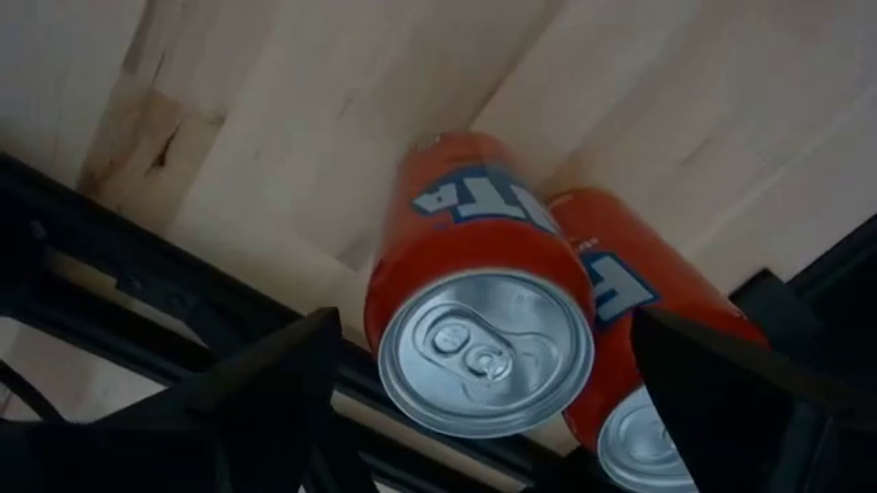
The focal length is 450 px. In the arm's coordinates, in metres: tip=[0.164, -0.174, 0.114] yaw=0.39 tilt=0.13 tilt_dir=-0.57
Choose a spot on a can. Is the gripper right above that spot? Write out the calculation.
Can: pixel (480, 295)
Where the gripper would land: (482, 329)
Gap right in the picture ≈ -0.001 m
Gap up in the picture ≈ 0.009 m
Picture right, in the arm's axes = (cos(yaw), sin(yaw)) = (cos(0.39), sin(0.39)) = (0.925, 0.380)
Picture up, in the arm's axes = (-sin(yaw), cos(yaw)) = (-0.380, 0.925)
Move = gap right × picture right + gap up × picture up = -0.001 × (0.925, 0.380) + 0.009 × (-0.380, 0.925) = (-0.004, 0.008) m
New position = tip + move = (0.164, -0.174) + (-0.004, 0.008) = (0.160, -0.166) m
Distance to move = √((-0.004)² + 0.008²) = 0.009 m
Lined up (within 0.02 m)? 0.009 < 0.02, so yes
